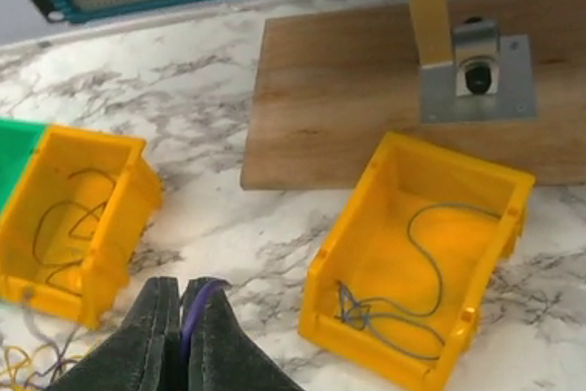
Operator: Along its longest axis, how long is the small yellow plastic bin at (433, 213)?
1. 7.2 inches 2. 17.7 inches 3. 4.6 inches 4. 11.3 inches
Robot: 1
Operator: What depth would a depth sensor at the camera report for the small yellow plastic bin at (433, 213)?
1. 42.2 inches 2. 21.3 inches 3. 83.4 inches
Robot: 2
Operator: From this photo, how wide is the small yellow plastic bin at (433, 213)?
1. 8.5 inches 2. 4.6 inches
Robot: 2
